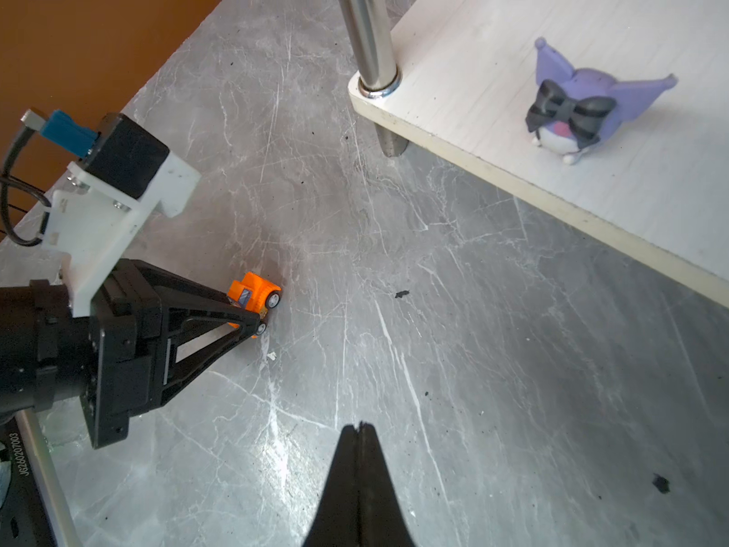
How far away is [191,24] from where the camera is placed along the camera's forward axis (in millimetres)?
435

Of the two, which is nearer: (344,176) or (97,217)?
(97,217)

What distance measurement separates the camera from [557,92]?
128 millimetres

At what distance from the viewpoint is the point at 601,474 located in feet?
0.566

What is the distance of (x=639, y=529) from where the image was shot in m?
0.163

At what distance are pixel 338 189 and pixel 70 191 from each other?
17.7cm

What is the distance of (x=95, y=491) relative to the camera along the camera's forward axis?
246mm

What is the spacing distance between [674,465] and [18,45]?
0.675 metres

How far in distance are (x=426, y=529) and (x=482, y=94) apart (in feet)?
0.804

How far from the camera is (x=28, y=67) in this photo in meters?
0.349

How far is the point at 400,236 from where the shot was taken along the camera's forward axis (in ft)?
0.798

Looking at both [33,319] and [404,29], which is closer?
[33,319]

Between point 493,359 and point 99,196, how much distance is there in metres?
0.239

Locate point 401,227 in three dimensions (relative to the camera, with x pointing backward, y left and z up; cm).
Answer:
(-24.5, -2.9, 3.5)

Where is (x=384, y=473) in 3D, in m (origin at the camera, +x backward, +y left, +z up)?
(-0.073, -0.005, -0.044)

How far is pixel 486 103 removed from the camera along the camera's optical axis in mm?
183

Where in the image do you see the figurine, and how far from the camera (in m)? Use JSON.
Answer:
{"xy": [578, 113], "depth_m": 0.126}
